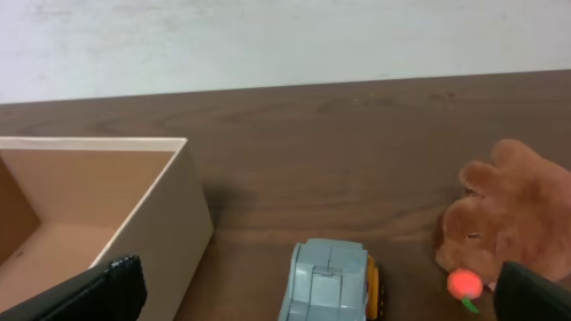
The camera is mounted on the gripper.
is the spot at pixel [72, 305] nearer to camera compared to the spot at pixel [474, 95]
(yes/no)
yes
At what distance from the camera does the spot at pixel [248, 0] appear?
536 mm
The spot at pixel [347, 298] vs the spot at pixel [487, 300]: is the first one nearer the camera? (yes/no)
yes
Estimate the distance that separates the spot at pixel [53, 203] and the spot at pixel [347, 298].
304 mm
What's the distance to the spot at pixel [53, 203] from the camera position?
367 mm
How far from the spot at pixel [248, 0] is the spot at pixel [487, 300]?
476 mm
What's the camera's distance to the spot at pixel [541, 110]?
473 mm
